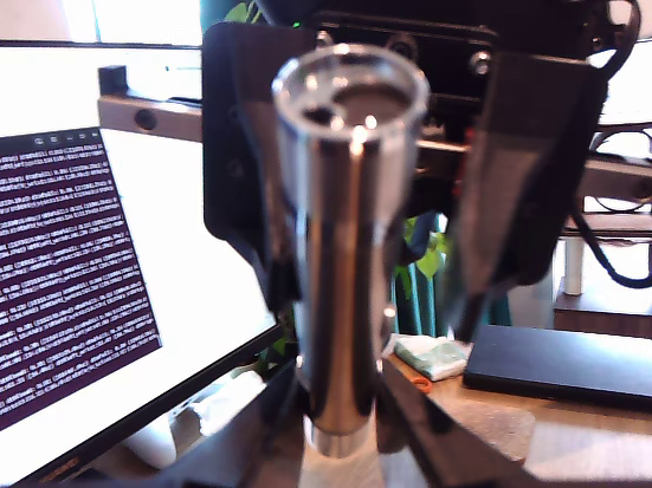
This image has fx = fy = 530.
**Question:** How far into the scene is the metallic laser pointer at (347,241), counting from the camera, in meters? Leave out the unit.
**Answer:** 0.078

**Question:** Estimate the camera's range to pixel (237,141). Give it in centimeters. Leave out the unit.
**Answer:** 15.1

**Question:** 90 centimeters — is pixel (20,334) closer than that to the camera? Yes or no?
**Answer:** Yes

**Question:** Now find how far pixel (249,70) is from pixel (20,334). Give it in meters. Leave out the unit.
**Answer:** 0.347

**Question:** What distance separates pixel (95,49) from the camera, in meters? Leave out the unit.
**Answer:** 0.458

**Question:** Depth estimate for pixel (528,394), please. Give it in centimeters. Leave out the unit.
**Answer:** 64.8

